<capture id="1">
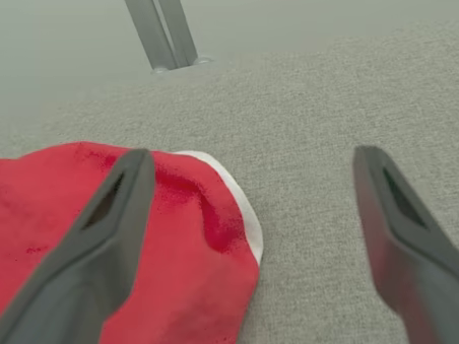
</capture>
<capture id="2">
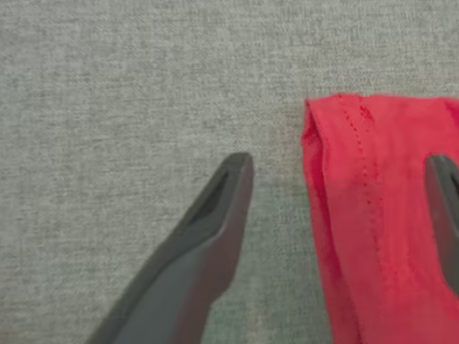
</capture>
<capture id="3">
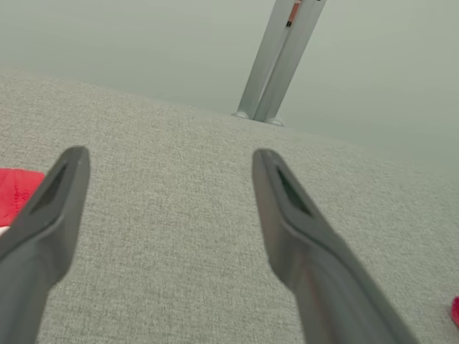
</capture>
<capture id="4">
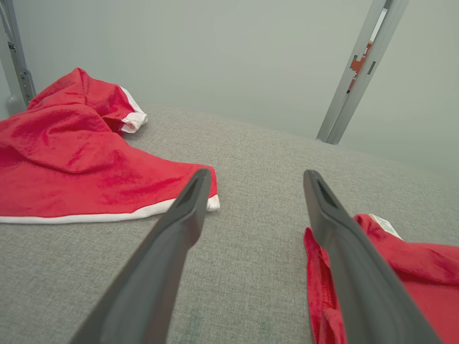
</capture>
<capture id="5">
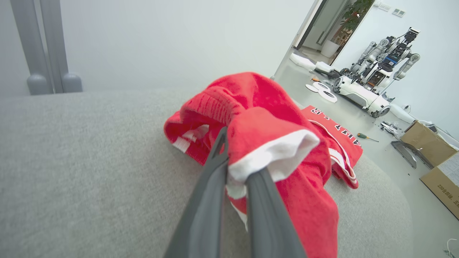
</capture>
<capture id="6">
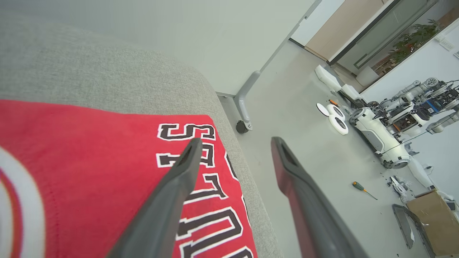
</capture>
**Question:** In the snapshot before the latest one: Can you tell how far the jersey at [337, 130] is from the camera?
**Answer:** 38.8cm.

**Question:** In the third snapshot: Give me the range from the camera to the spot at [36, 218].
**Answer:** 7.7cm.

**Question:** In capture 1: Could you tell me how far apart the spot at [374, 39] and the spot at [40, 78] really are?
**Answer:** 57.9cm.

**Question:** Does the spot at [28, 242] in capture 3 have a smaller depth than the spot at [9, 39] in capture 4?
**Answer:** Yes.

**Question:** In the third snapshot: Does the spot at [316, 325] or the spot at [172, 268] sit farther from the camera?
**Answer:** The spot at [172, 268].

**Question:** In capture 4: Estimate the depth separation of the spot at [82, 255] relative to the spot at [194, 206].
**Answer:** 10.4cm.

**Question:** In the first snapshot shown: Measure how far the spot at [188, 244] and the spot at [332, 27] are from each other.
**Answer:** 59.1cm.

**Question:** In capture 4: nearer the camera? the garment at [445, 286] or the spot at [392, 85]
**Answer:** The garment at [445, 286].

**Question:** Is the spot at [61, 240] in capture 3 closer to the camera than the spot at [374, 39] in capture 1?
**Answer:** Yes.

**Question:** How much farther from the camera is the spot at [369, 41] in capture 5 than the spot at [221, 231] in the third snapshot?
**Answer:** 275.4cm.

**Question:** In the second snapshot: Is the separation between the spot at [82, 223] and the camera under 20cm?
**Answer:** Yes.

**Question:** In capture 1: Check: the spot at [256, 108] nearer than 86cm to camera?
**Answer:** Yes.

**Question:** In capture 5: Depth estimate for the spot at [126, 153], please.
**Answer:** 18.9cm.

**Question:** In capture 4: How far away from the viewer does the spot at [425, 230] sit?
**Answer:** 25.8cm.

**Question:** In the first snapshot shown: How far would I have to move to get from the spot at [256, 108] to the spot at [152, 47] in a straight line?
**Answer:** 45.8cm.

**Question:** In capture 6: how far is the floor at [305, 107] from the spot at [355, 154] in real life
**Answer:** 57.6cm.

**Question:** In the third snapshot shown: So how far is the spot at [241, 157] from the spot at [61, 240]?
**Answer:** 30.3cm.

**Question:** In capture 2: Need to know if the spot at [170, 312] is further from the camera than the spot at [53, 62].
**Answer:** No.

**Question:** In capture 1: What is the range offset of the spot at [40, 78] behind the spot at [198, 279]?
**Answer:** 60.3cm.

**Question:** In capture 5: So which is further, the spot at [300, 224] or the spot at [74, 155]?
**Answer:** The spot at [74, 155].

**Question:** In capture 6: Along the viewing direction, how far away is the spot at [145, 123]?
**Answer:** 15.4cm.

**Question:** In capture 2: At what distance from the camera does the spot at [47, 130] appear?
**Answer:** 13.9cm.

